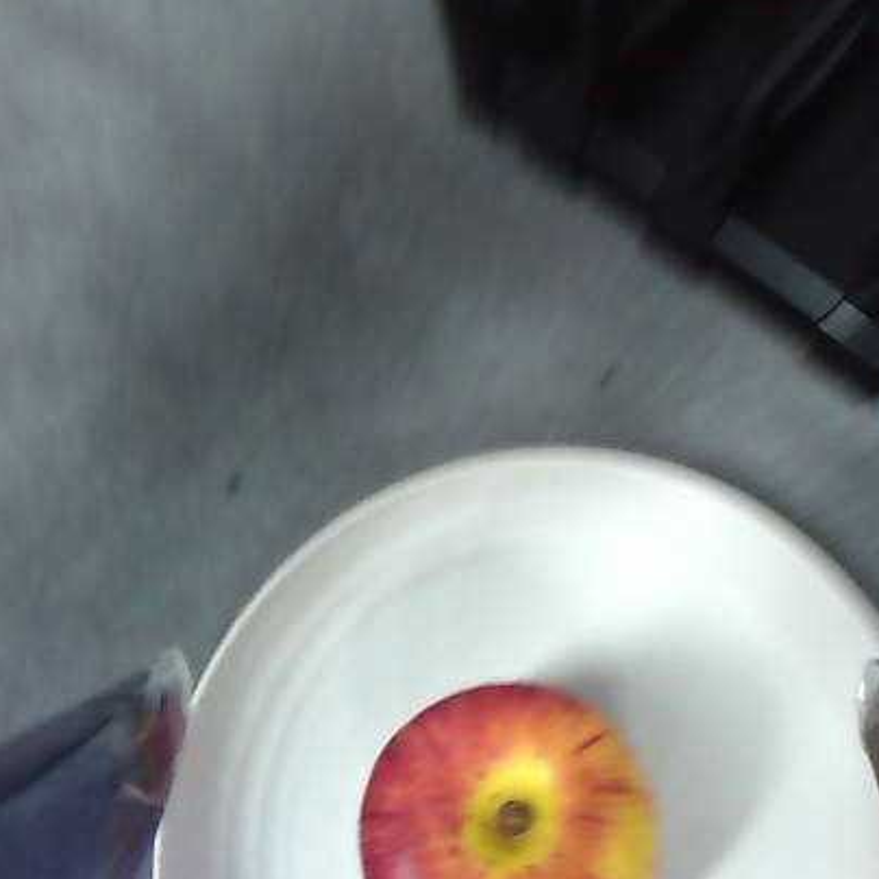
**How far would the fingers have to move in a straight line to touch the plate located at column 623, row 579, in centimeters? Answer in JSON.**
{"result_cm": 14.6}

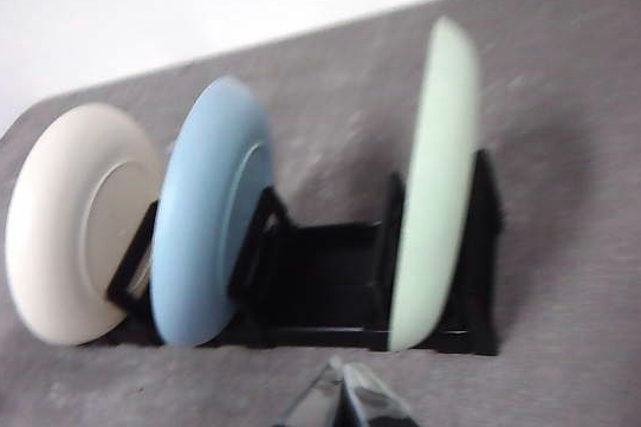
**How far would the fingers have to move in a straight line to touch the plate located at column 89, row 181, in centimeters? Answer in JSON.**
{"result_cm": 35.3}

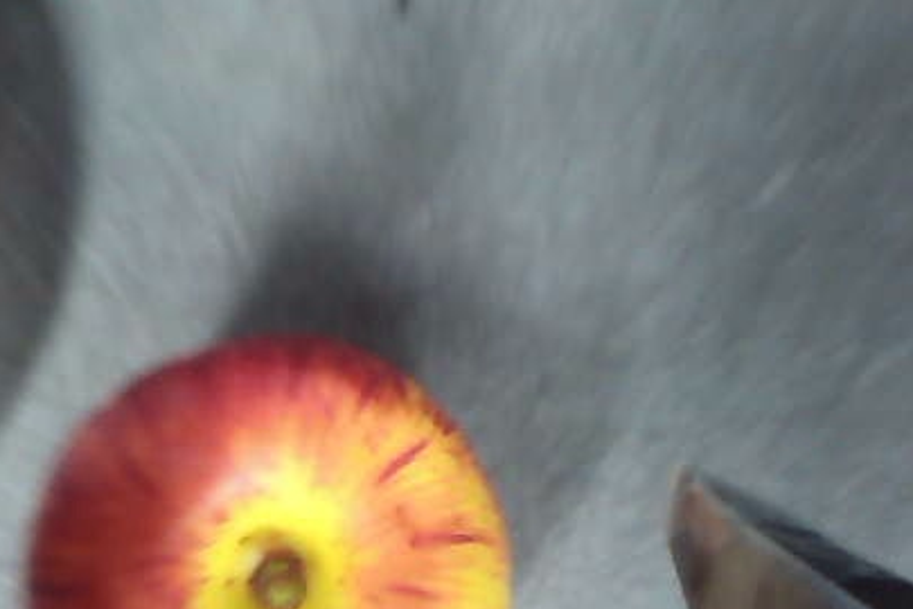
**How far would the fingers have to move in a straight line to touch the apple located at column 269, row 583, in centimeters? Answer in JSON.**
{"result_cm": 1.3}

